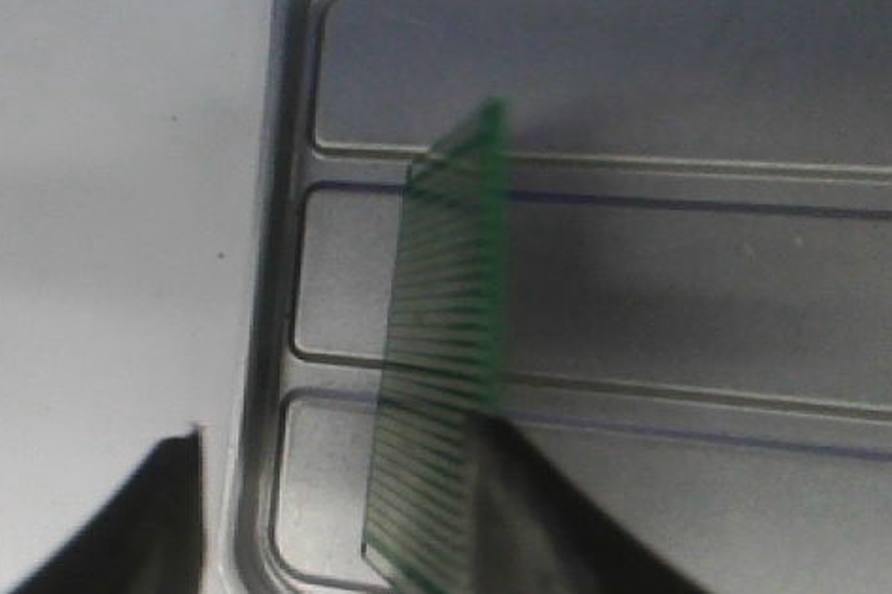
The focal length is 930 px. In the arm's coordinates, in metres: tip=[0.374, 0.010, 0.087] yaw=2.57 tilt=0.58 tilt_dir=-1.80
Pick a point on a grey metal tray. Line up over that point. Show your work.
Grey metal tray: at (713, 80)
Where the gripper would land: (419, 465)
Gap right in the image ≈ 0.063 m
Gap up in the image ≈ 0.075 m
Image right, in the arm's axes = (cos(yaw), sin(yaw)) = (cos(2.57), sin(2.57)) = (-0.841, 0.541)
Image up, in the arm's axes = (-sin(yaw), cos(yaw)) = (-0.541, -0.841)
Move = gap right * image right + gap up * image up = 0.063 * (-0.841, 0.541) + 0.075 * (-0.541, -0.841) = (-0.094, -0.029) m
Target = tip + move = (0.374, 0.010) + (-0.094, -0.029) = (0.280, -0.019) m
Length of the move = sqrt((-0.094)^2 + (-0.029)^2) = 0.098 m
Already lined up (within 0.02 m)? 0.098 >= 0.02, so no
